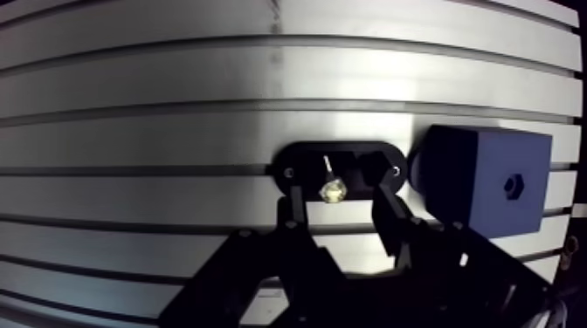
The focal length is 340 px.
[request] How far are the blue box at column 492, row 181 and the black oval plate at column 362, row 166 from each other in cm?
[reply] 9.7
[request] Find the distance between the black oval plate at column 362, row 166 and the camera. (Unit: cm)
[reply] 24.5
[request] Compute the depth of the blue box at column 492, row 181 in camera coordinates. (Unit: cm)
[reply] 19.0
